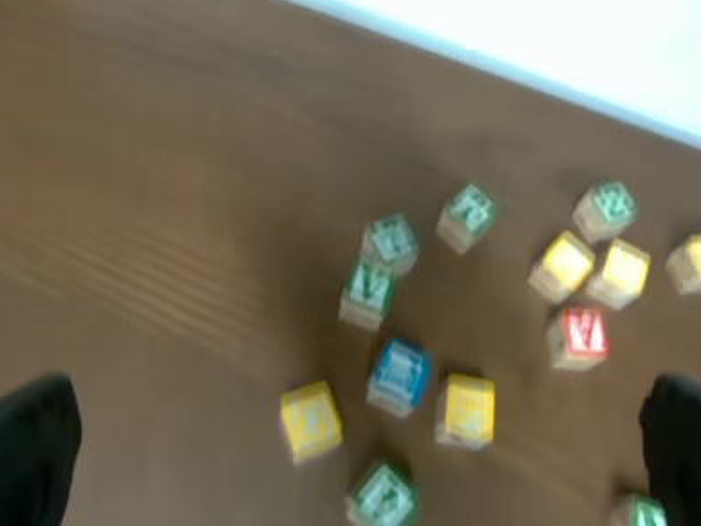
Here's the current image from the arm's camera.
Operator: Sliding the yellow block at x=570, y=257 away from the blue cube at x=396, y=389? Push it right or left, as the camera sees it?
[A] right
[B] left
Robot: [A] right
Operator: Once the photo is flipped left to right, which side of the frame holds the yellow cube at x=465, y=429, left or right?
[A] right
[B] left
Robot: [B] left
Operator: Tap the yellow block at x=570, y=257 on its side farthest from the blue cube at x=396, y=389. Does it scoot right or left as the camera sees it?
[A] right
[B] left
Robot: [B] left
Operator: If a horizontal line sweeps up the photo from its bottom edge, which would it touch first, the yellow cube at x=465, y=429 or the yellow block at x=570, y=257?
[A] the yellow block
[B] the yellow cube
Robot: [B] the yellow cube
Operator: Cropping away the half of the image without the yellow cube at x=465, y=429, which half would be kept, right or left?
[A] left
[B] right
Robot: [B] right
